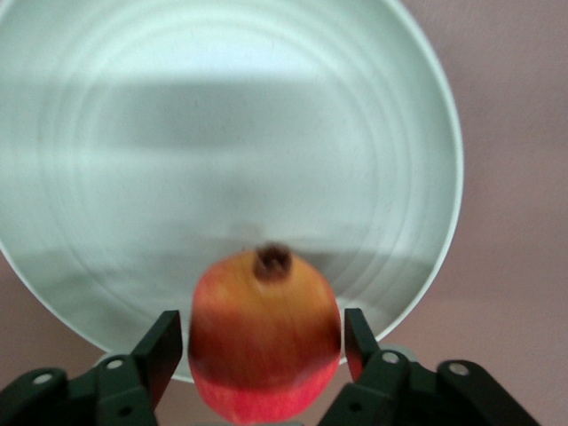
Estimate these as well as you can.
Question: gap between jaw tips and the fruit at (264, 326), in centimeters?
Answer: ~3.2cm

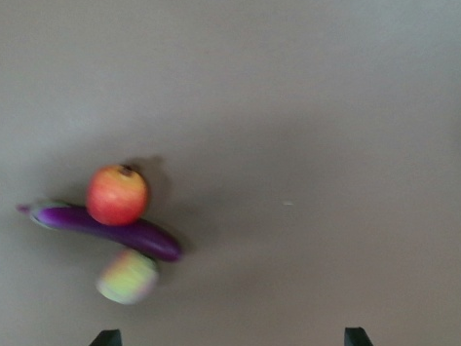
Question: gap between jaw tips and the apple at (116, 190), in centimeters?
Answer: ~36.2cm

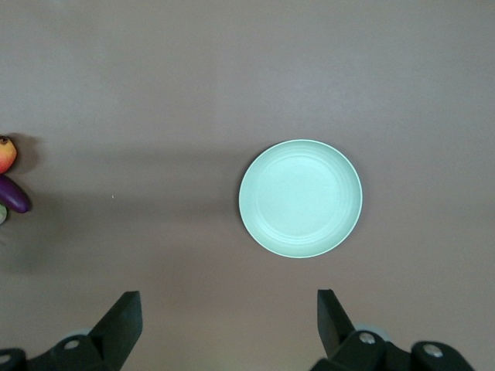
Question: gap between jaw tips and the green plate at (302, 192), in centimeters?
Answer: ~41.8cm

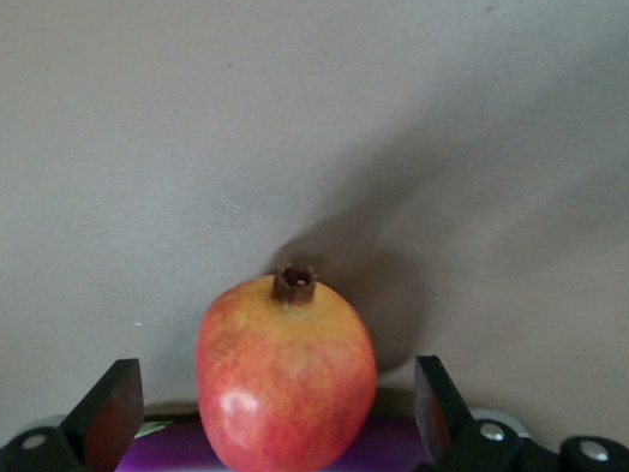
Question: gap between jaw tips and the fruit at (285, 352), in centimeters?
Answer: ~0.5cm

